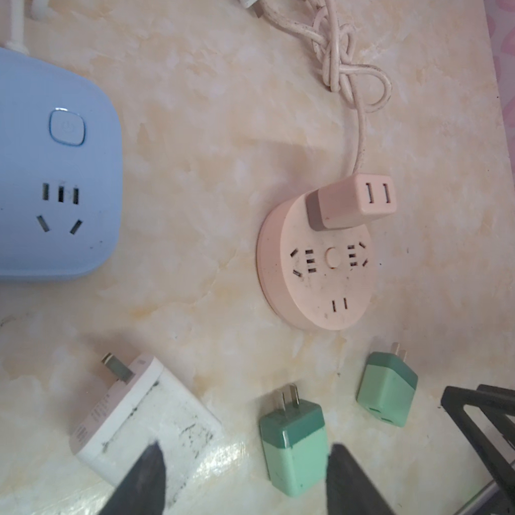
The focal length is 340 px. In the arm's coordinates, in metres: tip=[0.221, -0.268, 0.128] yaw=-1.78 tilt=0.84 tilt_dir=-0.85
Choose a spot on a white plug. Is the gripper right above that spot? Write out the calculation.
White plug: at (139, 419)
Where the gripper would land: (145, 407)
Error right in the picture ≈ -0.003 m
Error up in the picture ≈ -0.005 m
Picture right, in the arm's axes = (cos(yaw), sin(yaw)) = (cos(-1.78), sin(-1.78)) = (-0.208, -0.978)
Picture up, in the arm's axes = (-sin(yaw), cos(yaw)) = (0.978, -0.208)
Move = error right * picture right + error up * picture up = -0.003 * (-0.208, -0.978) + (-0.005) * (0.978, -0.208) = (-0.004, 0.004) m
Target = tip + move = (0.221, -0.268) + (-0.004, 0.004) = (0.217, -0.264) m
Length of the move = sqrt((-0.004)^2 + 0.004^2) = 0.006 m
Lined up (within 0.02 m)? 0.006 < 0.02, so yes
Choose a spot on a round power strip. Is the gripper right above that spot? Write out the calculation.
Round power strip: at (317, 277)
Where the gripper would land: (145, 407)
Error right in the picture ≈ 0.120 m
Error up in the picture ≈ 0.070 m
Picture right, in the arm's axes = (cos(yaw), sin(yaw)) = (cos(-1.78), sin(-1.78)) = (-0.208, -0.978)
Picture up, in the arm's axes = (-sin(yaw), cos(yaw)) = (0.978, -0.208)
Move = error right * picture right + error up * picture up = 0.120 * (-0.208, -0.978) + 0.070 * (0.978, -0.208) = (0.044, -0.132) m
Target = tip + move = (0.221, -0.268) + (0.044, -0.132) = (0.265, -0.400) m
Length of the move = sqrt(0.044^2 + (-0.132)^2) = 0.139 m
Lined up (within 0.02 m)? 0.139 >= 0.02, so no
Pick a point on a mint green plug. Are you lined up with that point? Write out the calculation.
Mint green plug: at (293, 448)
Where the gripper would land: (145, 407)
Error right in the picture ≈ 0.098 m
Error up in the picture ≈ -0.033 m
Picture right, in the arm's axes = (cos(yaw), sin(yaw)) = (cos(-1.78), sin(-1.78)) = (-0.208, -0.978)
Picture up, in the arm's axes = (-sin(yaw), cos(yaw)) = (0.978, -0.208)
Move = error right * picture right + error up * picture up = 0.098 * (-0.208, -0.978) + (-0.033) * (0.978, -0.208) = (-0.053, -0.089) m
Target = tip + move = (0.221, -0.268) + (-0.053, -0.089) = (0.168, -0.357) m
Length of the move = sqrt((-0.053)^2 + (-0.089)^2) = 0.104 m
Lined up (within 0.02 m)? 0.104 >= 0.02, so no
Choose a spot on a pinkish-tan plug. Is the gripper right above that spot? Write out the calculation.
Pinkish-tan plug: at (354, 201)
Where the gripper would land: (145, 407)
Error right in the picture ≈ 0.112 m
Error up in the picture ≈ 0.110 m
Picture right, in the arm's axes = (cos(yaw), sin(yaw)) = (cos(-1.78), sin(-1.78)) = (-0.208, -0.978)
Picture up, in the arm's axes = (-sin(yaw), cos(yaw)) = (0.978, -0.208)
Move = error right * picture right + error up * picture up = 0.112 * (-0.208, -0.978) + 0.110 * (0.978, -0.208) = (0.084, -0.132) m
Target = tip + move = (0.221, -0.268) + (0.084, -0.132) = (0.305, -0.400) m
Length of the move = sqrt(0.084^2 + (-0.132)^2) = 0.156 m
Lined up (within 0.02 m)? 0.156 >= 0.02, so no
